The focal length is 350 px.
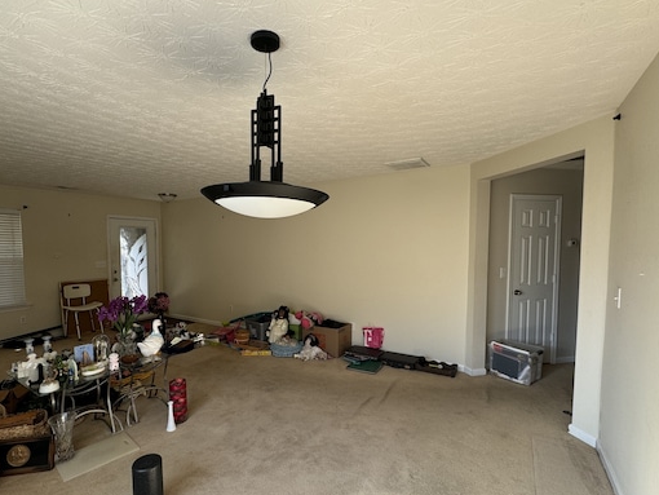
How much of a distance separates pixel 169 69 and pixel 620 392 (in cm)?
310

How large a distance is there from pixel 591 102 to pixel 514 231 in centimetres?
204

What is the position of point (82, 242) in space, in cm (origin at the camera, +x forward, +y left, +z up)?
(567, 420, 8)

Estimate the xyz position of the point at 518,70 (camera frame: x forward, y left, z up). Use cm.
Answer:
(193, -96, 90)

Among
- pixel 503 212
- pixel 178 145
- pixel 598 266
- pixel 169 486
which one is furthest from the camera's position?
pixel 503 212

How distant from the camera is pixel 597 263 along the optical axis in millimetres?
2646

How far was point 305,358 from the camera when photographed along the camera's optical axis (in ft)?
14.5

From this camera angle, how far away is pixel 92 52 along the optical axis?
1.62 meters

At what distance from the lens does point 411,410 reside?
122 inches

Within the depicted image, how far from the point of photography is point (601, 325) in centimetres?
261

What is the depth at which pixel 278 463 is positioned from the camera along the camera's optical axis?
7.46ft

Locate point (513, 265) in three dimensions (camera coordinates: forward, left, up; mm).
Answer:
(4240, -2116, -226)

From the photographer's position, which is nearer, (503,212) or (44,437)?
(44,437)

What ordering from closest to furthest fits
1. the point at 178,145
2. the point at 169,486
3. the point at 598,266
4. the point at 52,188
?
1. the point at 169,486
2. the point at 598,266
3. the point at 178,145
4. the point at 52,188

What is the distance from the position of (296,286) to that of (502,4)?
14.3 ft

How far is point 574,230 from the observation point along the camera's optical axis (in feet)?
14.7

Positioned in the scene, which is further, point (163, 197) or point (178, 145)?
point (163, 197)

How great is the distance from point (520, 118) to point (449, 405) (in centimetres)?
242

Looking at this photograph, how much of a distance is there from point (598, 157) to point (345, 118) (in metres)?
1.81

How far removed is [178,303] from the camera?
22.3 feet

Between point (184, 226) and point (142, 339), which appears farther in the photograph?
point (184, 226)

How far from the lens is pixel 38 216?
5.13 metres

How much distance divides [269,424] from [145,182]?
376cm
